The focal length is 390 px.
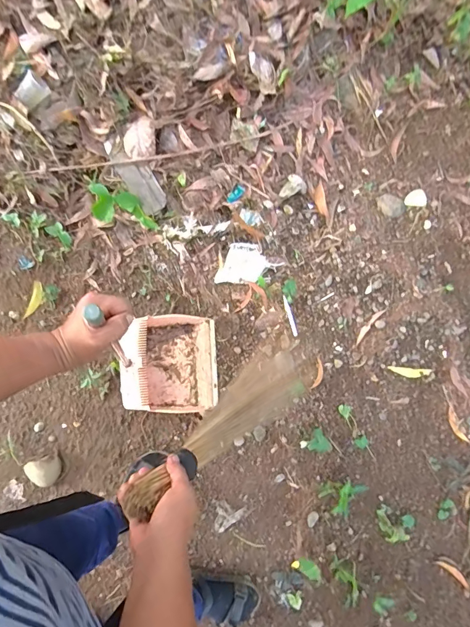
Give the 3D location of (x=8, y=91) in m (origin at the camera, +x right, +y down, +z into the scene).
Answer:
(-0.691, -0.670, 1.205)

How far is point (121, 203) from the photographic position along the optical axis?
118.6 centimetres

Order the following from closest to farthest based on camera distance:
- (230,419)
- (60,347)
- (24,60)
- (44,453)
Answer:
(60,347) → (230,419) → (44,453) → (24,60)

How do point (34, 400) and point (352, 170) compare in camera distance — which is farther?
point (352, 170)

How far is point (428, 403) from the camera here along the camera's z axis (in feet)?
3.729

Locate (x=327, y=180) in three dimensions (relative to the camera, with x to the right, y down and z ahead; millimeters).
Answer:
(290, -415, 1283)

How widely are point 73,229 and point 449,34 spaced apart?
1.291 metres

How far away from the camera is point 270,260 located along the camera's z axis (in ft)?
3.956

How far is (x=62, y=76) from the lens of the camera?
1.223m

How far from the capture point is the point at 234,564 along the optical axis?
1.014m

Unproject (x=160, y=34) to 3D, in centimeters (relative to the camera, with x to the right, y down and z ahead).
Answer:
(-23.2, -84.9, 124.5)

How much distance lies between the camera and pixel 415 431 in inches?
44.10

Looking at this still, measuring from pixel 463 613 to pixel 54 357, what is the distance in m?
1.224

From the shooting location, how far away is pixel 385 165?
1.295 metres

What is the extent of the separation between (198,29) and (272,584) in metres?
1.593

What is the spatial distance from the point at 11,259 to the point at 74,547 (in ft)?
2.928

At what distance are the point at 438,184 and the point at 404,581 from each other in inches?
45.49

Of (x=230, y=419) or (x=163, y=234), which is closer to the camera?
(x=230, y=419)

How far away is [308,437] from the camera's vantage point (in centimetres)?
109.2

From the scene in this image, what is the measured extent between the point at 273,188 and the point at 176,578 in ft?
3.694

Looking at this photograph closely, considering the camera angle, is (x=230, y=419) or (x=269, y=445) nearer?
(x=230, y=419)

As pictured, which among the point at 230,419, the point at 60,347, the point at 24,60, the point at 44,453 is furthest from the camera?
the point at 24,60

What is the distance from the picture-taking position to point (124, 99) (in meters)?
1.207
